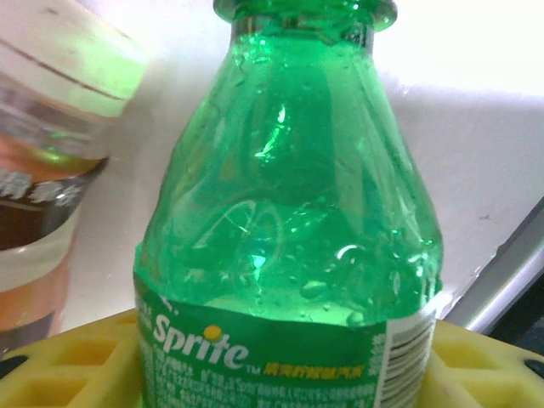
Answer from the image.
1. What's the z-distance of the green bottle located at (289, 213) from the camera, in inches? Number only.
2.3
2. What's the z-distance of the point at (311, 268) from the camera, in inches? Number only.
2.1
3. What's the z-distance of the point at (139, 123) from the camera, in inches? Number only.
3.9
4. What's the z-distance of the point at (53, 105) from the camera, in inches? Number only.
2.6
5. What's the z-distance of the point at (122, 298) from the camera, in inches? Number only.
4.9
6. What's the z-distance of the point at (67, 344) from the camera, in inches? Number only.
2.8
